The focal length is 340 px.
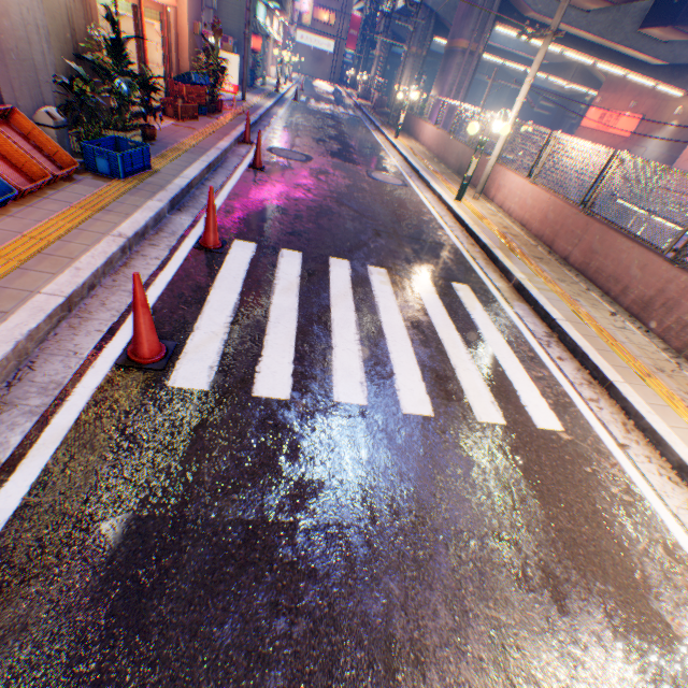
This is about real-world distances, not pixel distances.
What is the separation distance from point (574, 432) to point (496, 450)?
118 cm

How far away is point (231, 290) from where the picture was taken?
4.32m

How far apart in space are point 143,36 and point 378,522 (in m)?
11.9

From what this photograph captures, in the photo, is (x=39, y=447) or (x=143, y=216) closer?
(x=39, y=447)

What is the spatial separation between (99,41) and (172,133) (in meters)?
2.48

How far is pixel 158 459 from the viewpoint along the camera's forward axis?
2.48 metres

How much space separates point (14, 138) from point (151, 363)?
4.46m

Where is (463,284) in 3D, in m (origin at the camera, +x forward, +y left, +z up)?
(6.22, -2.17, 1.08)

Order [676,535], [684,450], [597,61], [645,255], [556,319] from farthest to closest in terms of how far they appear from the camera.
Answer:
[597,61] → [645,255] → [556,319] → [684,450] → [676,535]

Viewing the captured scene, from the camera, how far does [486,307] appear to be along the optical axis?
5688 mm

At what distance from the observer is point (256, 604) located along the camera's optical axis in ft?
6.46

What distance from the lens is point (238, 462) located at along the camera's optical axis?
2600 millimetres

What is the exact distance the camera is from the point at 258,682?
173cm

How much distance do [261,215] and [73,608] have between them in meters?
6.02

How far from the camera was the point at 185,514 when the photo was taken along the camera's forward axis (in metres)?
2.24

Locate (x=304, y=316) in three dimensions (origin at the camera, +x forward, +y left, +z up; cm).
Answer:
(427, 49, 34)

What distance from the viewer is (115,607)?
5.97ft

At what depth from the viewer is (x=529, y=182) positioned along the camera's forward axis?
9703 millimetres

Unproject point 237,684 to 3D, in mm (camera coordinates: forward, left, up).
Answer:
(1710, 532, -1691)

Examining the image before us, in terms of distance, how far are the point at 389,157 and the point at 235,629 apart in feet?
54.0

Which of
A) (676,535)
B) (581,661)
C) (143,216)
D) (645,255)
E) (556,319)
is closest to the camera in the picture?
(581,661)

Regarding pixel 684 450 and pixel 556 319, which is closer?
pixel 684 450

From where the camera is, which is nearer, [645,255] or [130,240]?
[130,240]
